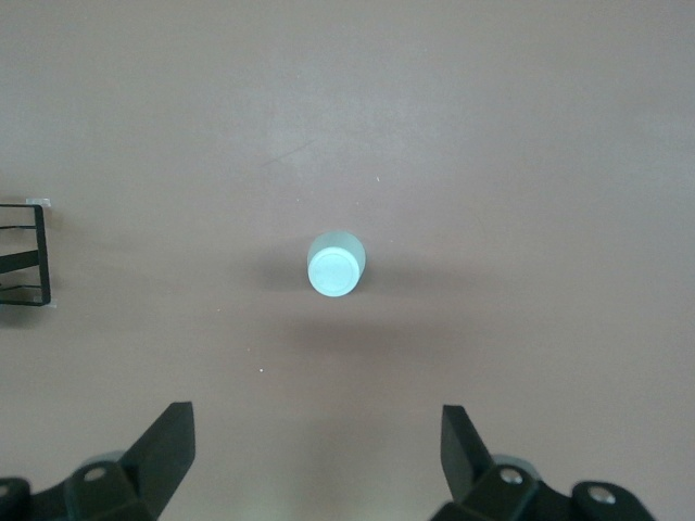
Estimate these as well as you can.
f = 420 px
Guess how far the surface at x=302, y=186 is from the lens. (in cm) Just the number.
Answer: 53
In three-dimensional space, how far apart are the surface at x=421, y=176 and the surface at x=531, y=150? (in cm) Just the number.
Answer: 14
How far is it from the surface at x=205, y=122 over to the surface at x=302, y=186? (in cm) Just the number.
Answer: 14
Quick one: the surface at x=421, y=176 or the surface at x=509, y=496, which is farther out from the camera?
Answer: surface at x=421, y=176
Estimate how far from the lens the surface at x=417, y=220 is. (in cm) Just the number.
Answer: 53
Estimate the distance from the camera to the surface at x=531, y=150. (in cm) Just the number.
Answer: 52
Tell me how far into the scene the surface at x=642, y=205 sits, measured from the camera. (in cm) Just the number.
Answer: 53
